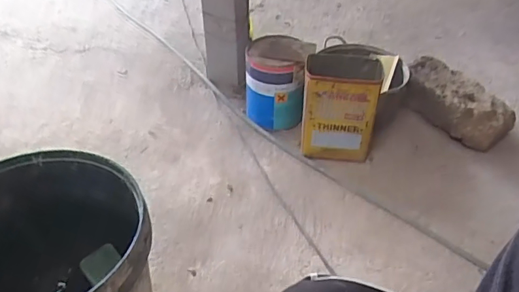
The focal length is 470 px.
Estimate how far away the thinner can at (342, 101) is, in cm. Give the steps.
Opposite edges: (342, 54), (342, 160)
Physical size ≈ 26.8 cm
Size in pixels = 160 - 54 = 106 px
Depth = focal length · physical size / size in pixels = 470 · 26.8 / 106 = 118.8 cm
